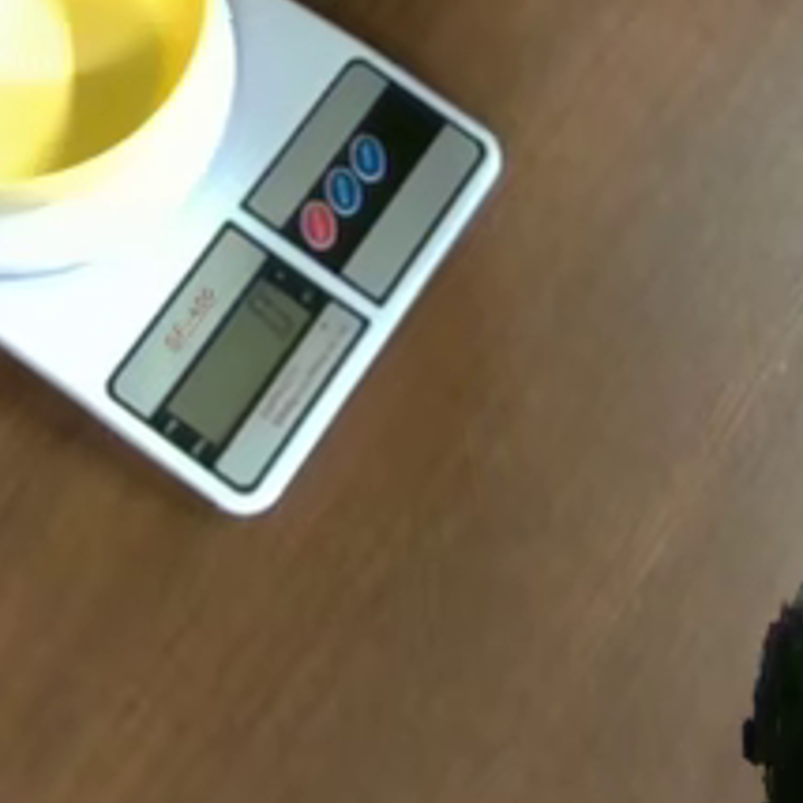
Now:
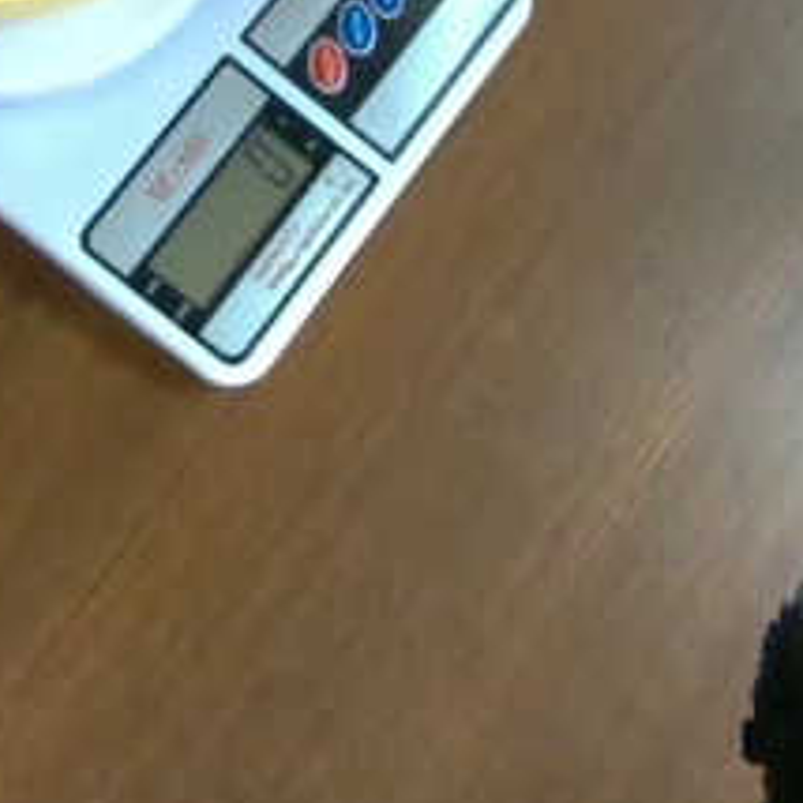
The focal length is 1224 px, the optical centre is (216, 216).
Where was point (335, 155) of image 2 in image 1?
[329, 303]
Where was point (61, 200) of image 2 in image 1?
[88, 354]
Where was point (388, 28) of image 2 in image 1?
[371, 189]
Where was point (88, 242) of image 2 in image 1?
[113, 389]
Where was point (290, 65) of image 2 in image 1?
[285, 227]
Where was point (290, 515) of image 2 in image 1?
[307, 633]
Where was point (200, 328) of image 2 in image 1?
[215, 462]
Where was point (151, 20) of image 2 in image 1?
[160, 195]
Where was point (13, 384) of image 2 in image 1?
[54, 521]
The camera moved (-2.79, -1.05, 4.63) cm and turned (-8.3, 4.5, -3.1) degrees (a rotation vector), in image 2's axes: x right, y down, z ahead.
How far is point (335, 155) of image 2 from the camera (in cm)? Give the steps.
Match in image 1: (329, 303)
Lens distortion: small
Corrected for the turn = (329, 303) rotated by (8.3, -4.5, 3.1) degrees = (232, 129)
Parallax in x = 232 - 335 = -103 px
Pixels from centre = 232 - 216 = 16 px
Depth = (focal length · move right - pixels from centre · move ahead) / parallax = (1224 · (-2.79) - 16 · 4.63) / (-103) = (-3414.96 - 74.08) / (-103) = -3489.04 / (-103) = 33.9 cm
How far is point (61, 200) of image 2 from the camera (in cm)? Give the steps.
Match in image 1: (88, 354)
Lens distortion: small
Corrected for the turn = (88, 354) rotated by (8.3, -4.5, 3.1) degrees = (-12, 167)
Parallax in x = -12 - 61 = -73 px
Pixels from centre = -12 - 216 = -228 px
Depth = (focal length · move right - pixels from centre · move ahead) / parallax = (1224 · (-2.79) - (-228) · 4.63) / (-73) = (-3414.96 - (-1055.64)) / (-73) = -2359.32 / (-73) = 32.3 cm
